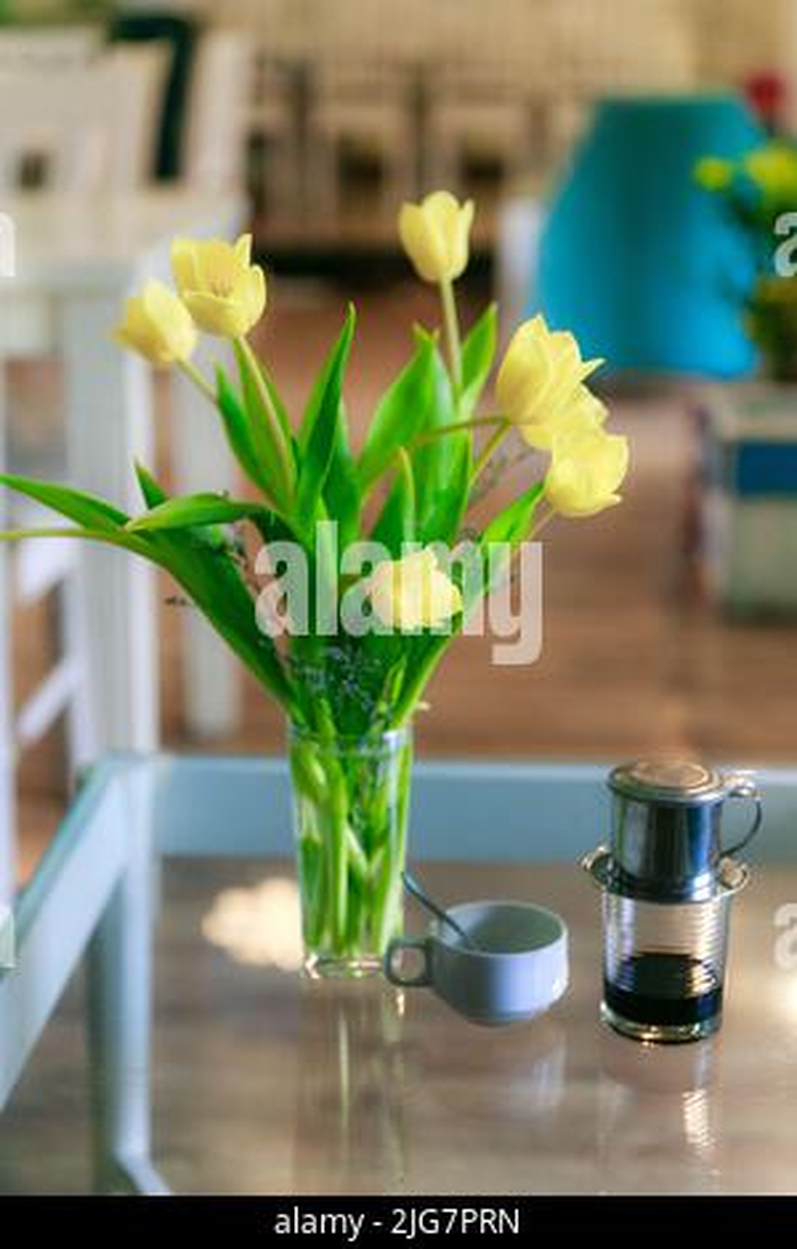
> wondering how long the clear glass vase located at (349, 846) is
Maybe 0.5 ft.
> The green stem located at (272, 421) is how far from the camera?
Depth: 5.9 ft.
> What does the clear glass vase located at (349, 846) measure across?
Close to 0.2 ft.
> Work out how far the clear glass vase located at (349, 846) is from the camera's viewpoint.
6.0 ft.
